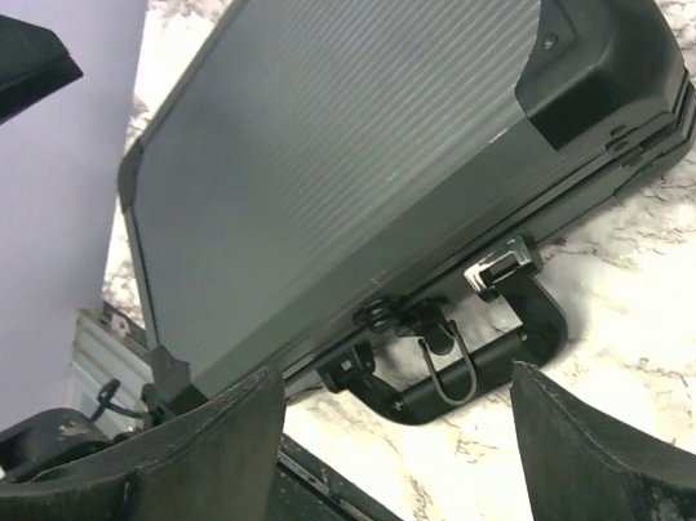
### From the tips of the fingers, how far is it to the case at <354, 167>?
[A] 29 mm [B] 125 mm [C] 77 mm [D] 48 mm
B

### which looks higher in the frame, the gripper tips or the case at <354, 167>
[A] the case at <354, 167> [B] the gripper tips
A

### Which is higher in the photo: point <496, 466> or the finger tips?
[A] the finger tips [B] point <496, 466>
A

